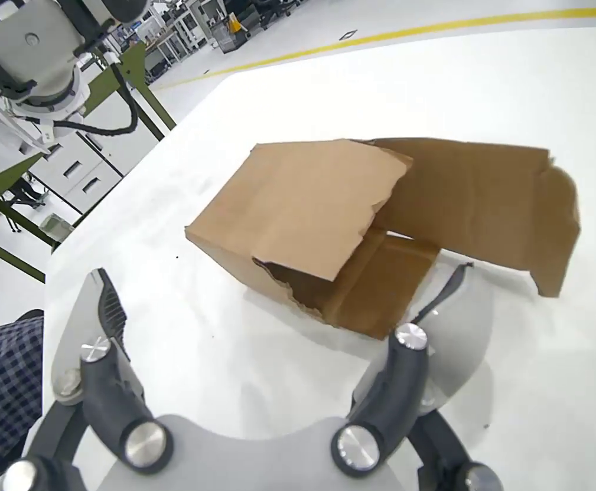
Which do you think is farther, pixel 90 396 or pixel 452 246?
pixel 452 246

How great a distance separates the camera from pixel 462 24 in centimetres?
144.2

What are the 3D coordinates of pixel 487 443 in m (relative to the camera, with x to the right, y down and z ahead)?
(0.080, 0.083, 0.116)

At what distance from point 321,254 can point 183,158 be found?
0.413 m

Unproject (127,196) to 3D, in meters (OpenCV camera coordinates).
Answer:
(-0.307, -0.092, 0.473)

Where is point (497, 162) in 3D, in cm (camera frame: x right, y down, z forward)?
(7.6, -3.2, 11.1)

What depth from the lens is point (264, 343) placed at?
195 millimetres

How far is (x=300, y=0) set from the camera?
3120 mm

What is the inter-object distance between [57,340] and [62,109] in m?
0.278

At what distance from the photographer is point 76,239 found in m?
0.474

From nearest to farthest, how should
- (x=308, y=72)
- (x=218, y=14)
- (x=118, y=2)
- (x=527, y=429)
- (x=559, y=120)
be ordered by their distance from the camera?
1. (x=527, y=429)
2. (x=118, y=2)
3. (x=559, y=120)
4. (x=308, y=72)
5. (x=218, y=14)

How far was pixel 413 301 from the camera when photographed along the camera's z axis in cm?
16.7

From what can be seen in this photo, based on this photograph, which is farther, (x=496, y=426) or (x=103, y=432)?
(x=496, y=426)

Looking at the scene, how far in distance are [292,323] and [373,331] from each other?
56mm

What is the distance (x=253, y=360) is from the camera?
0.625ft

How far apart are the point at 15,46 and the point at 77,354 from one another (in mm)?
214

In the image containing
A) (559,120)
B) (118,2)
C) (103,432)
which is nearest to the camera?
(103,432)

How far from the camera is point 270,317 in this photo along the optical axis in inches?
8.08

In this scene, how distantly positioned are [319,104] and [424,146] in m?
0.263

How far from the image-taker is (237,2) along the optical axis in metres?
2.929

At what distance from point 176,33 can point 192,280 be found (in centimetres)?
458.7

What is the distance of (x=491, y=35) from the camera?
27.3 centimetres

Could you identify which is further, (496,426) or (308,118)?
(308,118)
